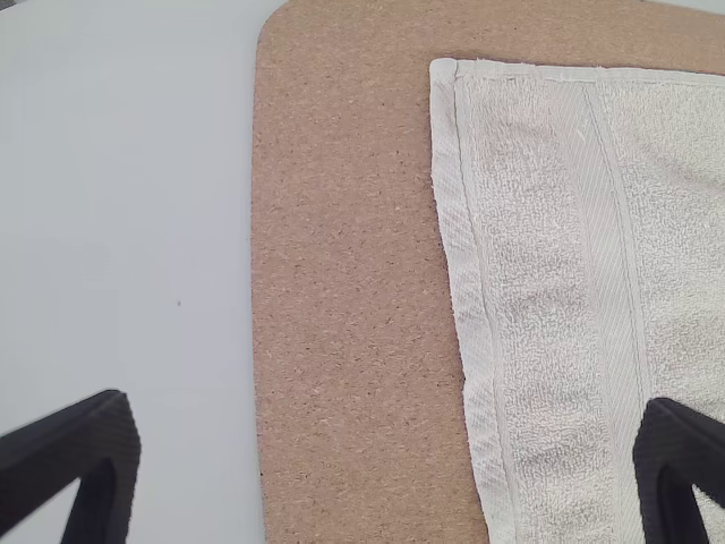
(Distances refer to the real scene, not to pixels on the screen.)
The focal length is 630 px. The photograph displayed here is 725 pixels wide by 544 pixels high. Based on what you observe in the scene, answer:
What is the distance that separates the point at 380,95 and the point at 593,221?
0.12 meters

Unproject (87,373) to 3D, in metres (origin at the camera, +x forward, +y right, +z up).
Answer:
(0.259, -0.142, -0.042)

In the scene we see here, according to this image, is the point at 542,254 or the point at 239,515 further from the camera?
the point at 542,254

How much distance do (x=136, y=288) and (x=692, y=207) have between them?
0.897 feet

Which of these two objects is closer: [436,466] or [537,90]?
[436,466]

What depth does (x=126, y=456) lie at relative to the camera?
0.09 meters

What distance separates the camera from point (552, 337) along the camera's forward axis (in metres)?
0.27

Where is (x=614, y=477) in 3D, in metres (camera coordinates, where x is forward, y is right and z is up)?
(0.256, 0.102, -0.088)

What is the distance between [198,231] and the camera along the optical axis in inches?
10.75

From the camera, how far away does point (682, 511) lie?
0.08 m

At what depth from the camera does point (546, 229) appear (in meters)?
0.28

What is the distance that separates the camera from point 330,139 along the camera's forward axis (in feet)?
0.92

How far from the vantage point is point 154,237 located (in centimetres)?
27.2

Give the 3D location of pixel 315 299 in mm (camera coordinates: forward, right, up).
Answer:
(267, -32, -7)

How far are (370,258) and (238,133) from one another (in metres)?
0.09

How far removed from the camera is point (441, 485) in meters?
0.25

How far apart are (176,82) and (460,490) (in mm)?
239

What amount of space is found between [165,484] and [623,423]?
0.21 metres

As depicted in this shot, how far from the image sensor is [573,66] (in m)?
0.29

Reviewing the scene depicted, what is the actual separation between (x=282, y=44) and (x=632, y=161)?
0.18 meters

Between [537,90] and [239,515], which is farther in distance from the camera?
[537,90]
